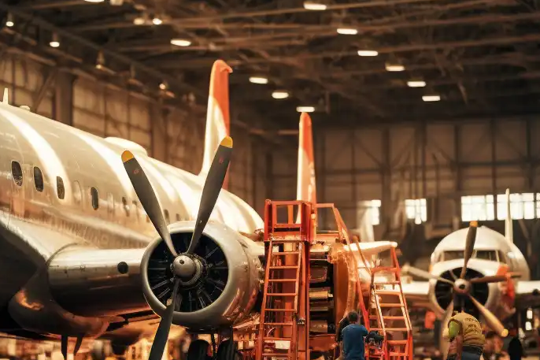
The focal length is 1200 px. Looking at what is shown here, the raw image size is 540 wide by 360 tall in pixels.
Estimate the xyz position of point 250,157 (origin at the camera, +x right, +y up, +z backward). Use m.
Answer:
(-1.07, 1.21, -66.37)

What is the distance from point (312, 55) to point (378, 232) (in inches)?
619

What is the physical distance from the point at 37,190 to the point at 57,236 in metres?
0.90

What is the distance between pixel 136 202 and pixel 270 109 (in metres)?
42.9

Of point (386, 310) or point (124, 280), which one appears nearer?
point (124, 280)

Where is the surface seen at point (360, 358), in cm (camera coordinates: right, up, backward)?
(139, -274, -1844)

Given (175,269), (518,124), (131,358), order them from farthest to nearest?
(518,124)
(131,358)
(175,269)

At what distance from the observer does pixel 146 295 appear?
17646mm

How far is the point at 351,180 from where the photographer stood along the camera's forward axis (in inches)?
2578

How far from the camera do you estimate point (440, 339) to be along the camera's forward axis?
36.9 meters

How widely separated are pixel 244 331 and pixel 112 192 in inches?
146

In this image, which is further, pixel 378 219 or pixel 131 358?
pixel 378 219

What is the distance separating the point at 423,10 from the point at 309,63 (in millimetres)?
9837

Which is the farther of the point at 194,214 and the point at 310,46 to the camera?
the point at 310,46

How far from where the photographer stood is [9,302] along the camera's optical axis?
18.4m

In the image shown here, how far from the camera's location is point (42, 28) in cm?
4503

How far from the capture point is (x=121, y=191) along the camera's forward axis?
2231 cm

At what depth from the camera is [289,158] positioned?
68.6 metres

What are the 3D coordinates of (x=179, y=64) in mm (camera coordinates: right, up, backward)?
(-3978, 5017, -52517)

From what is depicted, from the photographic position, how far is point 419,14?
4481 cm

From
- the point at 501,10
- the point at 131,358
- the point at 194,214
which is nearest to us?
the point at 194,214

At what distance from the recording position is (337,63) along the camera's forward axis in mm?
55521

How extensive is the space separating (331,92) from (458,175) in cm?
841
